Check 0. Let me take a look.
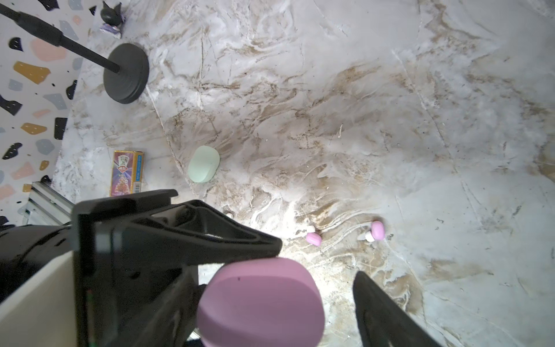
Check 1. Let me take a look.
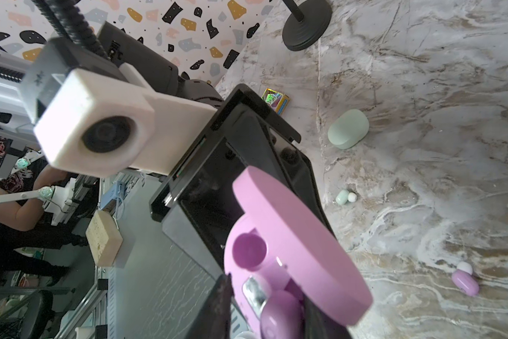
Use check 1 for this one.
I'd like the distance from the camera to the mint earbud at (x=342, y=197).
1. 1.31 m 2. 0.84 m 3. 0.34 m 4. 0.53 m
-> 3.
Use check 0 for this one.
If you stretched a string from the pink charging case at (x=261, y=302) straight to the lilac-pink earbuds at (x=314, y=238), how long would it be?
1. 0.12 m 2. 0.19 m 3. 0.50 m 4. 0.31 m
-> 2.
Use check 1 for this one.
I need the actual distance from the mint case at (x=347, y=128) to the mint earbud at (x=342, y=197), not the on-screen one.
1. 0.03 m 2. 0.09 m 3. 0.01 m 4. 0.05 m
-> 2.
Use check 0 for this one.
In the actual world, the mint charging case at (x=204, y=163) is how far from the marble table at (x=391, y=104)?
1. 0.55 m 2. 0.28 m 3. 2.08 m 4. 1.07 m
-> 2.
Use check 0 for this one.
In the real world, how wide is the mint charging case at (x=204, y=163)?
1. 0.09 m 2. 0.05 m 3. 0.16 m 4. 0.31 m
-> 2.
